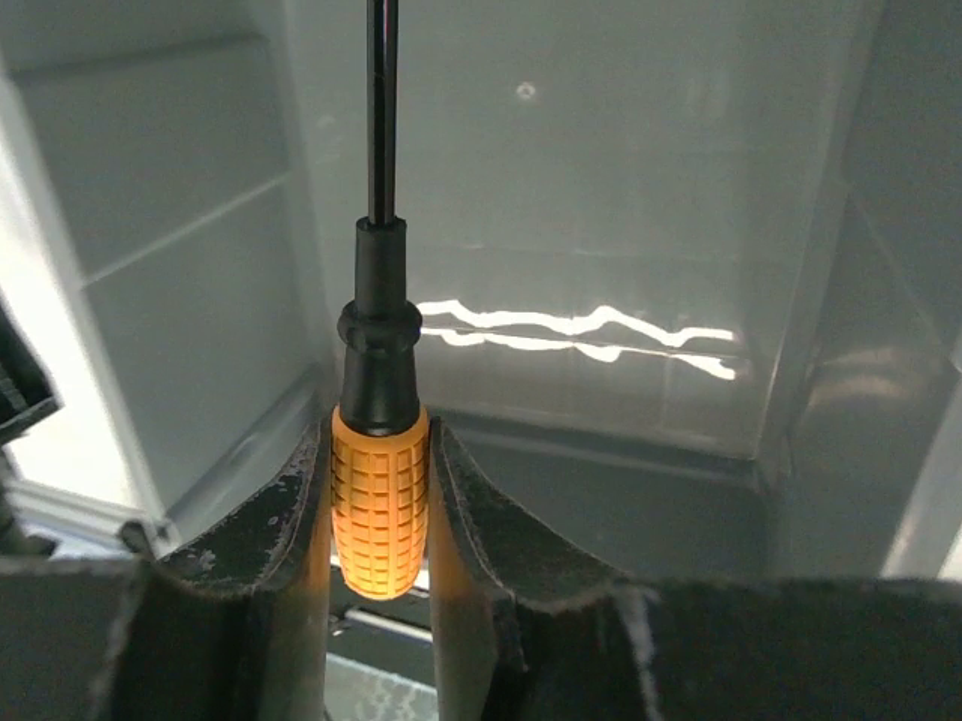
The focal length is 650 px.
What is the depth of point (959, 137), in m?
0.158
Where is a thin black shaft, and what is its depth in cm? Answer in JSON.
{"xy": [382, 36], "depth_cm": 9.9}
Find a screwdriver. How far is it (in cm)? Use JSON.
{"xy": [378, 416], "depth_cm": 12.5}
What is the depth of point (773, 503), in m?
0.328
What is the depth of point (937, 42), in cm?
18.1
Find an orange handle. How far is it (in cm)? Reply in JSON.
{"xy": [378, 464], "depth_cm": 12.3}
